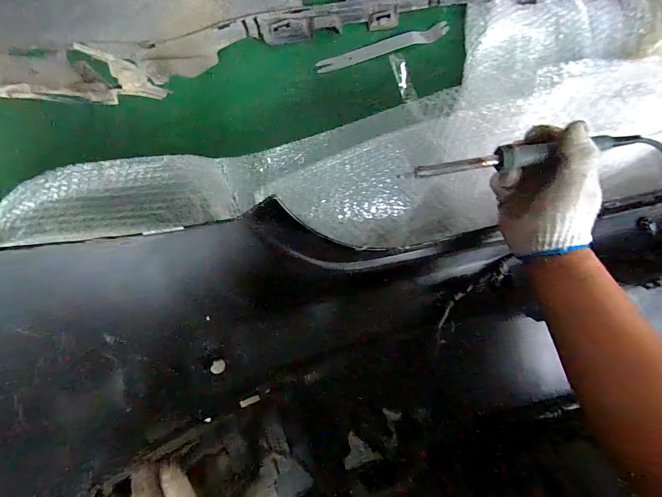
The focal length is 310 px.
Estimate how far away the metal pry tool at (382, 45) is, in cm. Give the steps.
Edges: (316, 69), (449, 28)
Physical size across the view ≈ 24.4 cm
Apparent size = sqrt((449 - 316)^2 + (69 - 28)^2) = 139 px
Depth = focal length * physical size / apparent size = 310 * 24.4 / 139 = 54.4 cm
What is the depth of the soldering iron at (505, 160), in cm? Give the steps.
Edges: (398, 175), (636, 136)
Physical size across the view ≈ 25.7 cm
Apparent size = sqrt((636 - 398)^2 + (175 - 136)^2) = 241 px
Depth = focal length * physical size / apparent size = 310 * 25.7 / 241 = 33.1 cm
